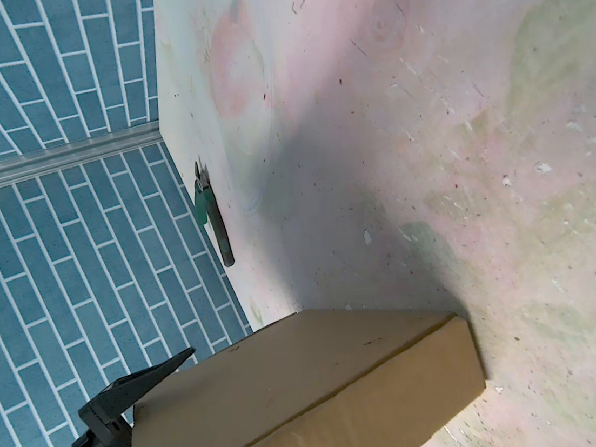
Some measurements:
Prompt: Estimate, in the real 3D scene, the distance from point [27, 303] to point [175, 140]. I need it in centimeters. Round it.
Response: 42 centimeters

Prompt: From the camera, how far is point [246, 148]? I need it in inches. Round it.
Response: 18 inches

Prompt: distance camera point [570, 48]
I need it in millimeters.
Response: 139 millimeters

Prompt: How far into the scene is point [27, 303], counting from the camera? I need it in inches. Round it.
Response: 29 inches

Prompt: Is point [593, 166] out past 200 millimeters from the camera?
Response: no

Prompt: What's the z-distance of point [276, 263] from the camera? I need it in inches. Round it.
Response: 20 inches

